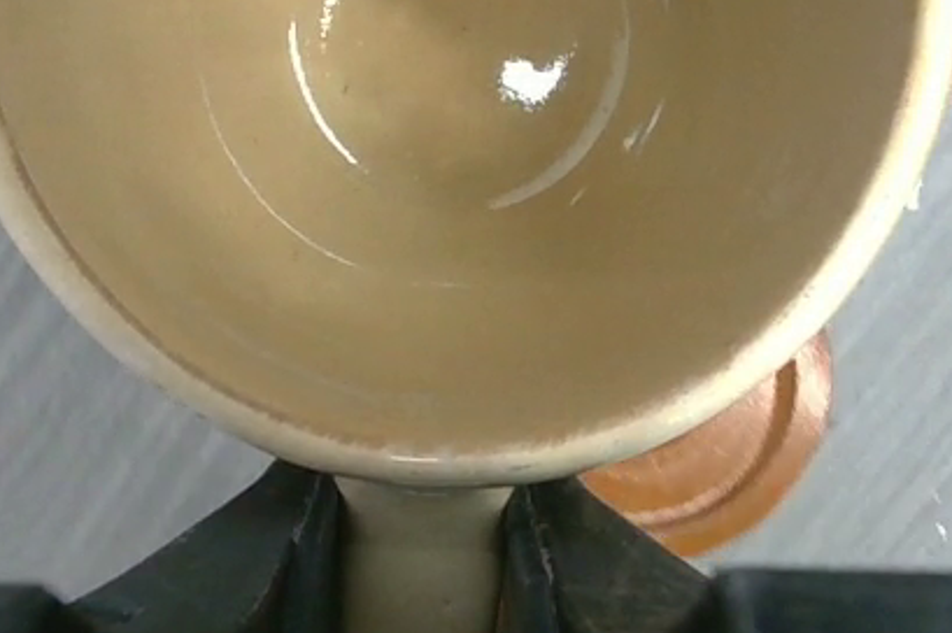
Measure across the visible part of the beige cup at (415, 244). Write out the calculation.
Physical span: about 7.3 cm
Edge pixels: (19, 244), (878, 244)
Apparent span = 878 - 19 = 859 px
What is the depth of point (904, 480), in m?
0.305
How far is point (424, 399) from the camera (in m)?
0.100
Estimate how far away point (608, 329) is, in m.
0.106
